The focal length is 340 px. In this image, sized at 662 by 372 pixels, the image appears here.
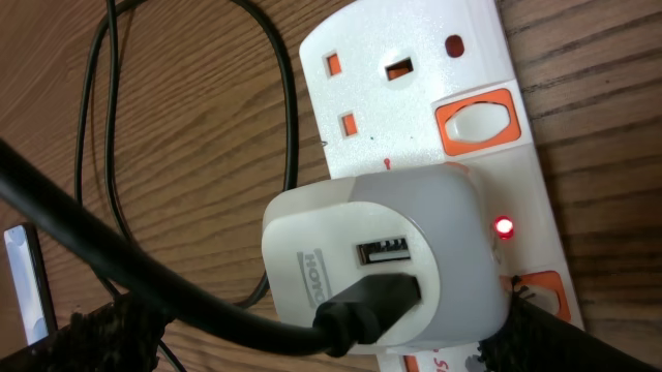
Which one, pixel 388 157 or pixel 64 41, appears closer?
pixel 388 157

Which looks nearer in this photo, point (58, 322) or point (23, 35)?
point (23, 35)

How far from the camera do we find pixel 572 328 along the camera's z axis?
2.77 inches

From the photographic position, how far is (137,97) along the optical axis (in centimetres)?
22.8

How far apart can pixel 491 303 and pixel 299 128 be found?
0.11 meters

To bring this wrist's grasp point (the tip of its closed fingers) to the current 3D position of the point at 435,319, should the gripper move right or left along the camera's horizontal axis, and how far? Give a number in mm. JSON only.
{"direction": "right", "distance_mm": 25}

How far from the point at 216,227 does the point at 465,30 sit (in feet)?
0.54

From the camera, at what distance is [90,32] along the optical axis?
0.25m

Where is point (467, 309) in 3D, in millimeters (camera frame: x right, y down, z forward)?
(31, 28, 74)

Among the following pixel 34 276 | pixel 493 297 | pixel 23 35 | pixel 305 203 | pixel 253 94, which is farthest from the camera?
pixel 34 276

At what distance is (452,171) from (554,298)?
0.05 meters

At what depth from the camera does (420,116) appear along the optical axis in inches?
4.08

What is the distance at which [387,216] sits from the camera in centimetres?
7.8

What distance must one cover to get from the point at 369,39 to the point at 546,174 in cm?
7.3

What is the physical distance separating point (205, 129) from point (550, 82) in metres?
0.17

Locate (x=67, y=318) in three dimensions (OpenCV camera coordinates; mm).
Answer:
(-263, 136, 337)

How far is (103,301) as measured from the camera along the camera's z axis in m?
0.29

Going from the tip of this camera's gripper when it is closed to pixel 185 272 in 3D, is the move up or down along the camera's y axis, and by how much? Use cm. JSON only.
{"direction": "down", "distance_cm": 2.3}

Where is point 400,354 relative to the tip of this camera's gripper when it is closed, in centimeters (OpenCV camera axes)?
(2.6, 2.5, 2.2)

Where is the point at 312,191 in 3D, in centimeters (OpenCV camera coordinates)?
(-0.4, 0.2, 9.6)

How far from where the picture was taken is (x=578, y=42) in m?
0.10

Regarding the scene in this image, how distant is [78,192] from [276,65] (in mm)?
221

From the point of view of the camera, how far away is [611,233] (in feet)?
0.34

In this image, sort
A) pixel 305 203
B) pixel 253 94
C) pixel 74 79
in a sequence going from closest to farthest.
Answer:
pixel 305 203 → pixel 253 94 → pixel 74 79

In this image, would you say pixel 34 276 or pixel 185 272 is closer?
pixel 185 272

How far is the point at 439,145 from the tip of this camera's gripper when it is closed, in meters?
0.06

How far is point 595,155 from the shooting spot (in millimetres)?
103
